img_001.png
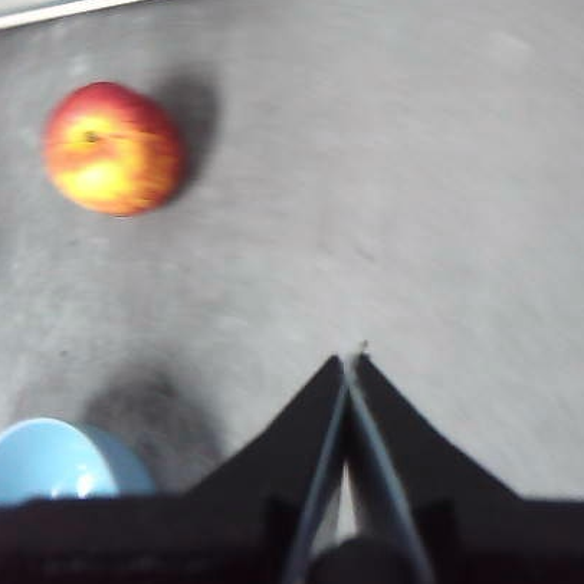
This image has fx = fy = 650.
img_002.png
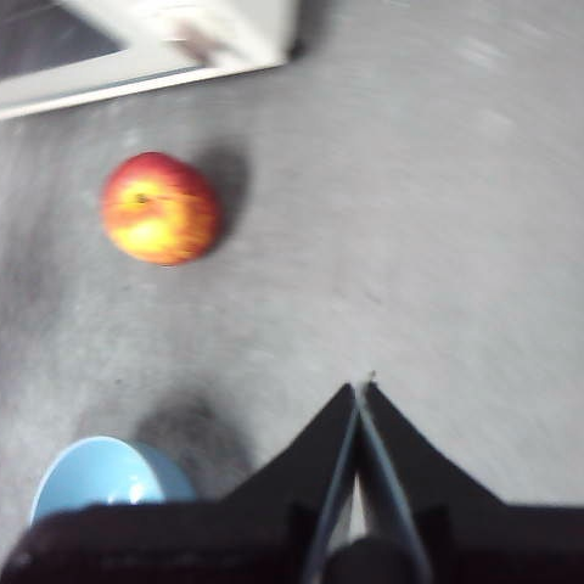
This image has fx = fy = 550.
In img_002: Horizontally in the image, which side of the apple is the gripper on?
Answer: Right.
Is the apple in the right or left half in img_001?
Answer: Left.
